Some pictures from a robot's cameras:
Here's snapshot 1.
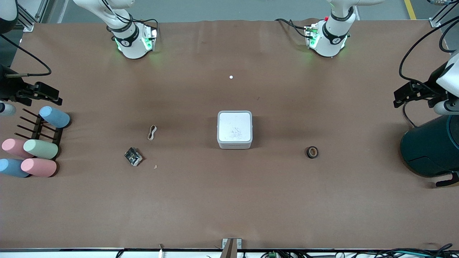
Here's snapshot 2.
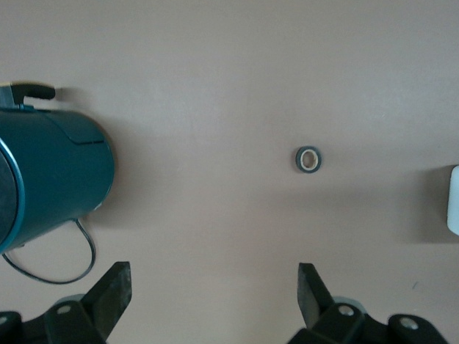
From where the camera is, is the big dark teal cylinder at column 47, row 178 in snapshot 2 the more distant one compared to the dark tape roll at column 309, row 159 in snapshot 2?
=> No.
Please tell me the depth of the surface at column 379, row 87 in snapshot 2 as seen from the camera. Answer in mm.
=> 560
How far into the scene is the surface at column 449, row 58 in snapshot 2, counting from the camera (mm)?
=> 544
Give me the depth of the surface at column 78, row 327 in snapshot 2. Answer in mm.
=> 92
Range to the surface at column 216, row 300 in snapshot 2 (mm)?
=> 642
